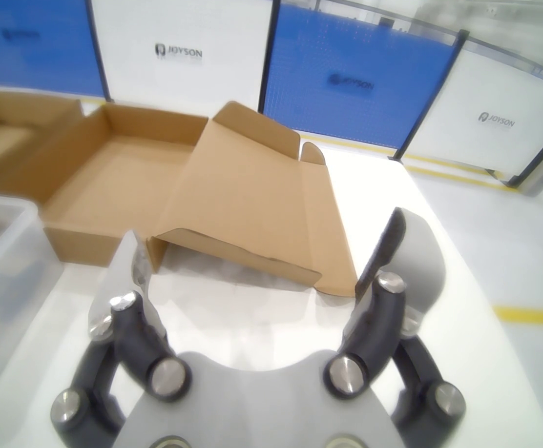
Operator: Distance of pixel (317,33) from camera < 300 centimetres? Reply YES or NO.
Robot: YES.
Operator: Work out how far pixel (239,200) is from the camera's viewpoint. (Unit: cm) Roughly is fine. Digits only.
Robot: 34
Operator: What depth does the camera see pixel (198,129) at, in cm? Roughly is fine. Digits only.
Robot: 48
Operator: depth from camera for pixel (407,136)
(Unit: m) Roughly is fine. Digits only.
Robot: 2.41
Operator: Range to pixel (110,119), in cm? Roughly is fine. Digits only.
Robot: 45
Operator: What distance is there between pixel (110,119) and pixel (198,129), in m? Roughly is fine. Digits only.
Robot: 0.18
